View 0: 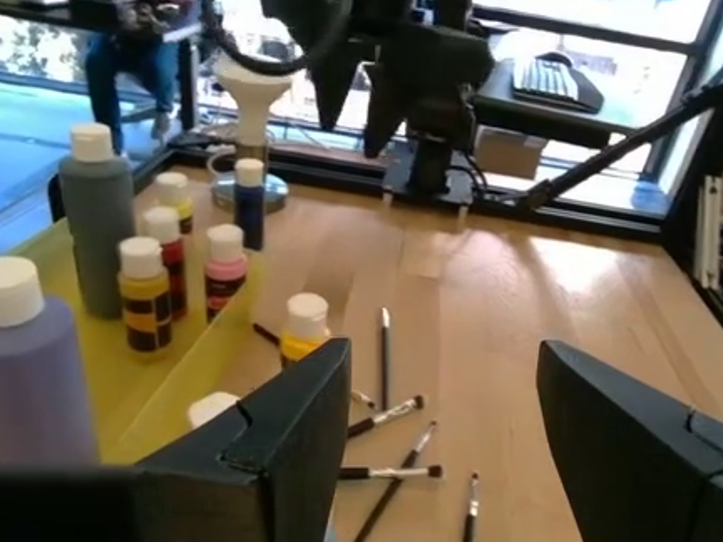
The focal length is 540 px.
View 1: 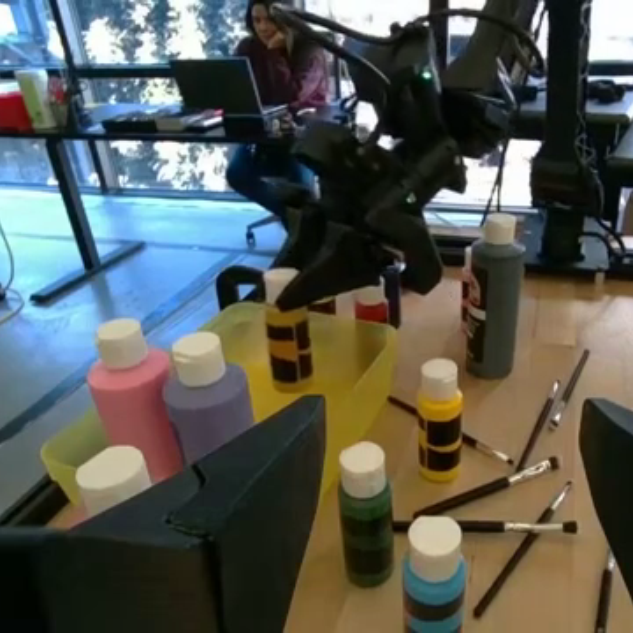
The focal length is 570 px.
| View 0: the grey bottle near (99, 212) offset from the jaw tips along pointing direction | 31 cm |
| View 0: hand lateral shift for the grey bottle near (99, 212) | Left by 24 cm |
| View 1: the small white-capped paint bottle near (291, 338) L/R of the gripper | Left |
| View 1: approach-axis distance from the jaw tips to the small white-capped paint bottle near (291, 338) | 32 cm |
